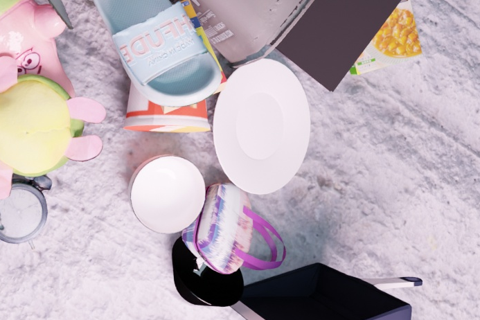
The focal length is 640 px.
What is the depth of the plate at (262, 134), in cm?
98.3
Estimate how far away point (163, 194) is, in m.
0.906
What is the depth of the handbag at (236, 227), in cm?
96.9
